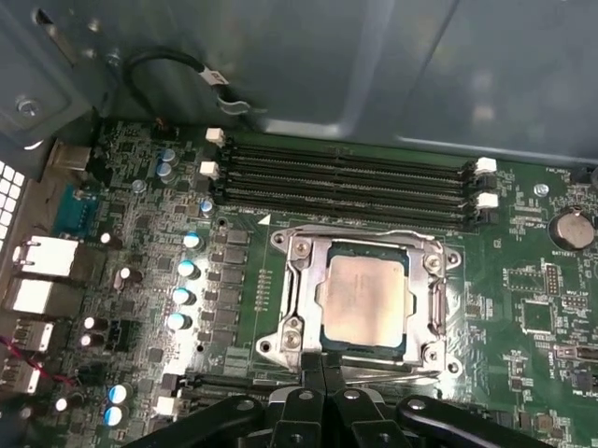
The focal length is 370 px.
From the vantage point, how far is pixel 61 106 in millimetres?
154

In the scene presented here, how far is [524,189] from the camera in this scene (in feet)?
0.696

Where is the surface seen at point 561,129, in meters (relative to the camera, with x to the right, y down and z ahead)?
(0.134, -0.050, 0.186)

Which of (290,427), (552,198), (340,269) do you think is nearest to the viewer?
(290,427)

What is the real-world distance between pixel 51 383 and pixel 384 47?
20.9cm

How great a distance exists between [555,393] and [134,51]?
0.848 ft

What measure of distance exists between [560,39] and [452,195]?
88 millimetres

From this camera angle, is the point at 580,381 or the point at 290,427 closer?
the point at 290,427

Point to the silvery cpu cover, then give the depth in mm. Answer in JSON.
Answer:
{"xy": [302, 280], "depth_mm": 189}

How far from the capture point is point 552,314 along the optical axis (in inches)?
7.59

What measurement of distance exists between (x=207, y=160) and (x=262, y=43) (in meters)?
0.074

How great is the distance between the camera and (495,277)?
0.197 metres

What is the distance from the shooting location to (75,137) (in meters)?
0.195

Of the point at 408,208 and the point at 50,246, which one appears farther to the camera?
the point at 408,208

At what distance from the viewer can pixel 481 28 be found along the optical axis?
134mm

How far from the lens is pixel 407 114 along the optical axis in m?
0.189

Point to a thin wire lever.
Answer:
(402,231)

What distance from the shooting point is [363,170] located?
211 millimetres

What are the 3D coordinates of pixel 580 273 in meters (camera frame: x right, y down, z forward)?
(0.154, 0.024, 0.199)
